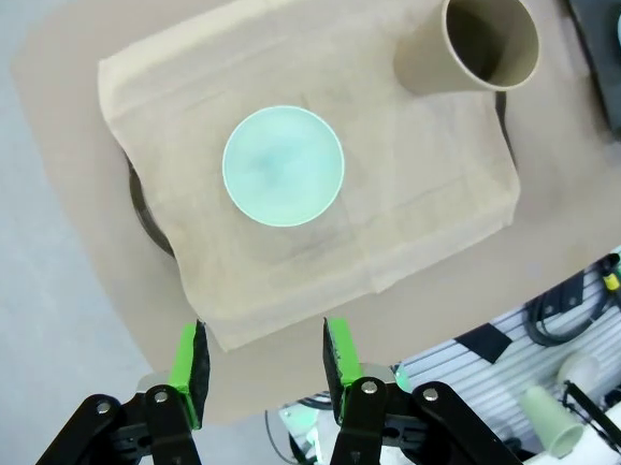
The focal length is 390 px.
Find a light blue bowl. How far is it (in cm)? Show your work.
Pixel: (283, 160)
Edge pixels: (222, 165), (344, 165)
Span in pixels = 344 - 222 = 122 px
Actual span ≈ 11.5 cm
Distance = focal length · actual span / span in pixels = 390 · 11.5 / 122 = 36.8 cm
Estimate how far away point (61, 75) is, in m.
0.387
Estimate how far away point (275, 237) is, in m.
0.427
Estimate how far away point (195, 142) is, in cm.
40.4
